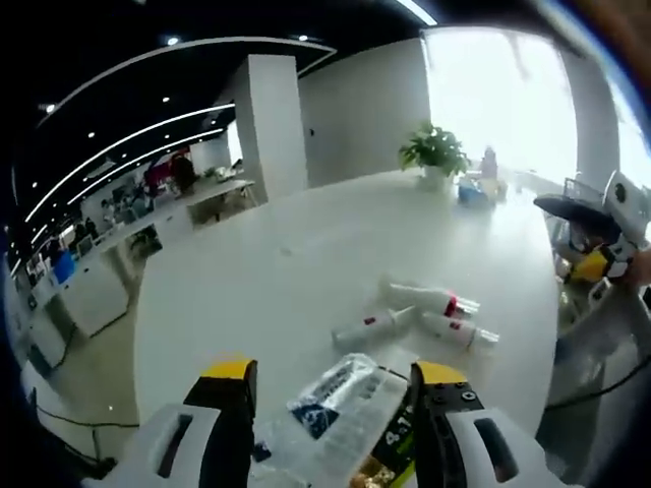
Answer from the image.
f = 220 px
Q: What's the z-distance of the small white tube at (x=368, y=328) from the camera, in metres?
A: 0.266 metres.
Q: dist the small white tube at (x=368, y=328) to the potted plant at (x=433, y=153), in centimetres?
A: 99.5 centimetres.
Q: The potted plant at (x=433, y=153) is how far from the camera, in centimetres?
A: 88.7 centimetres.
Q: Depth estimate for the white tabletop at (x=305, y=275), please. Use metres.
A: 0.435 metres.
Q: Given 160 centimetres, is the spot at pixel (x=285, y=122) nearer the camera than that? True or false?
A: False.
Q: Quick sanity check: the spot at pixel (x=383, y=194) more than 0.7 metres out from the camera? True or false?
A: True.
